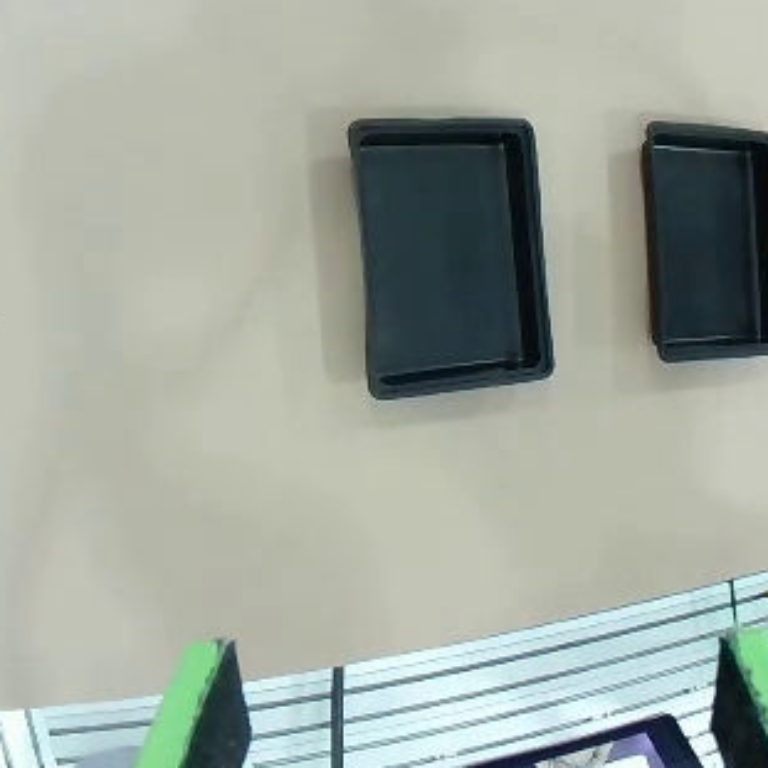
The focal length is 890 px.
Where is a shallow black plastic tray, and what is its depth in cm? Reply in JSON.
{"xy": [448, 186], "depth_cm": 63.4}
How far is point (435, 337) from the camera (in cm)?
63.8
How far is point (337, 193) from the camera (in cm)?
60.4
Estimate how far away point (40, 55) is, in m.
0.52
